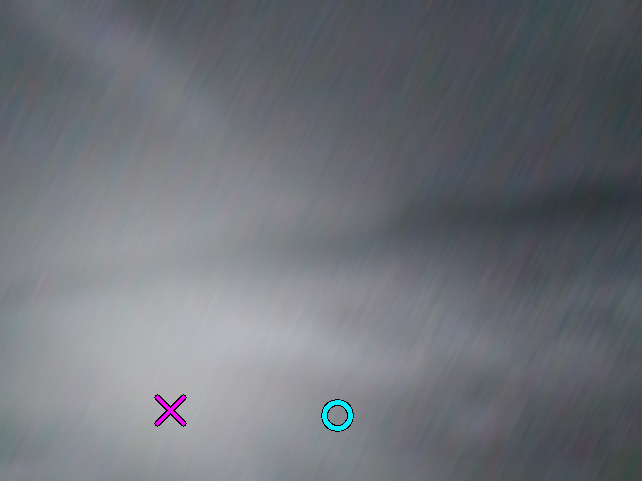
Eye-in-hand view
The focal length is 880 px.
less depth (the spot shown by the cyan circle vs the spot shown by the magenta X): the spot shown by the cyan circle
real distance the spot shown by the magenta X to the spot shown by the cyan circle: 5.2 centimetres
